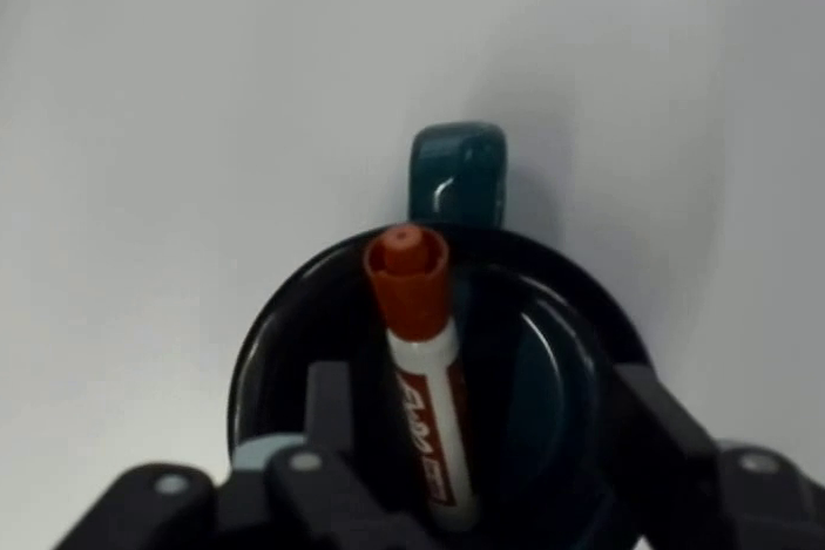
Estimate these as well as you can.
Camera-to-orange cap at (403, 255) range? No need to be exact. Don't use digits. Nineteen centimetres.
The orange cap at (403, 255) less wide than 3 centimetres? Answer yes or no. Yes.
